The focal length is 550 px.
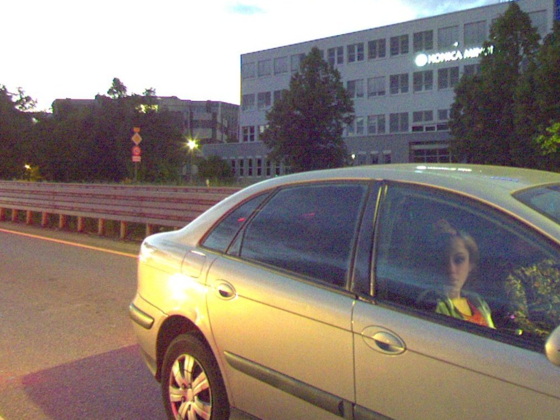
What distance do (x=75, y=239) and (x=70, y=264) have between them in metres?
3.77

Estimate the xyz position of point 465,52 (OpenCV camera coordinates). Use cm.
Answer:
(1643, -1349, 4612)

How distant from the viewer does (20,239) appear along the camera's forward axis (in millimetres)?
12883

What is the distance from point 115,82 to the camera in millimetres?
67300

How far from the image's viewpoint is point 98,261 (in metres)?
9.49

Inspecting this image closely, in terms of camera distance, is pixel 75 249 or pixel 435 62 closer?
pixel 75 249

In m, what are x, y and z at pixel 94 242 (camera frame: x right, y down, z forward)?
(-3.84, 0.63, 12.32)

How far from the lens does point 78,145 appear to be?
2618 inches

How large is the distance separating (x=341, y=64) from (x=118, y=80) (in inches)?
1116

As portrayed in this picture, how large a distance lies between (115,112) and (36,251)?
2255 inches

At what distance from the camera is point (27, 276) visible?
336 inches

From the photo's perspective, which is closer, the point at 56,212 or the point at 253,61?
the point at 56,212

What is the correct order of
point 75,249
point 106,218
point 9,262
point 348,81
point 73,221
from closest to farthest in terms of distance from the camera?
1. point 9,262
2. point 75,249
3. point 106,218
4. point 73,221
5. point 348,81

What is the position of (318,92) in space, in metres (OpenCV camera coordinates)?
(2.77, -8.05, 38.18)

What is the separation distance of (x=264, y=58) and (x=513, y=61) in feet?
115

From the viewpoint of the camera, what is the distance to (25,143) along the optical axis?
6016cm

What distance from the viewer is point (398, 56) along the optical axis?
51020mm

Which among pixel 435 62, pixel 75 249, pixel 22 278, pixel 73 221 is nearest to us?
pixel 22 278

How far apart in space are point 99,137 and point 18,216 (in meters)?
48.9

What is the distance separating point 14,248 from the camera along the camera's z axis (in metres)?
11.6

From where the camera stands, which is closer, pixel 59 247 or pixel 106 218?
pixel 59 247

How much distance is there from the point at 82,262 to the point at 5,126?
52.1m

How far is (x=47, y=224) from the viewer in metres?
15.8
